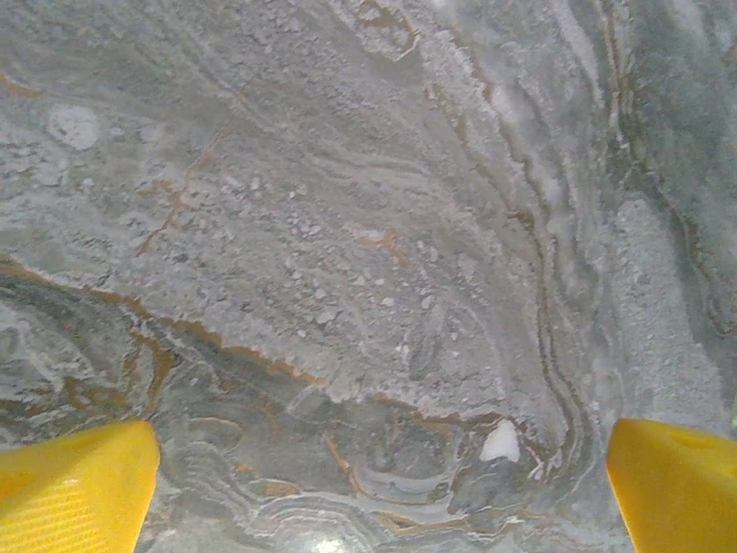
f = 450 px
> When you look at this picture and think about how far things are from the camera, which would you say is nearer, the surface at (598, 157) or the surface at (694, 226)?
the surface at (598, 157)
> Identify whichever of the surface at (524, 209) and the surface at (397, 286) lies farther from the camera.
the surface at (524, 209)
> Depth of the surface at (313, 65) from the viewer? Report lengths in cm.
13.4 cm
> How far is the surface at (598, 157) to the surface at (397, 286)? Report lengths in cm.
11.3 cm
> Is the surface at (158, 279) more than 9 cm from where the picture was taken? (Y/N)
Y
